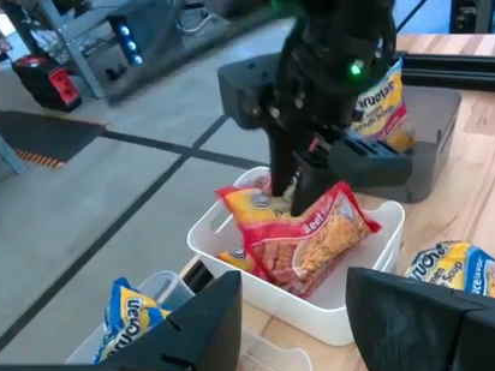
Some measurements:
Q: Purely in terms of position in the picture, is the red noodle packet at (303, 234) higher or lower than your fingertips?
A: Higher.
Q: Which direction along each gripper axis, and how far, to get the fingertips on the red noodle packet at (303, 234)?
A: 1.4 inches right / 3.4 inches down / 9.9 inches forward.
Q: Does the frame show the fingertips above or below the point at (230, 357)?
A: Above.
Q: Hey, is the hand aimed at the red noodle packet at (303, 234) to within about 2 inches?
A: No.
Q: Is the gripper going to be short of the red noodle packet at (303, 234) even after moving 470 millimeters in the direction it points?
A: No.
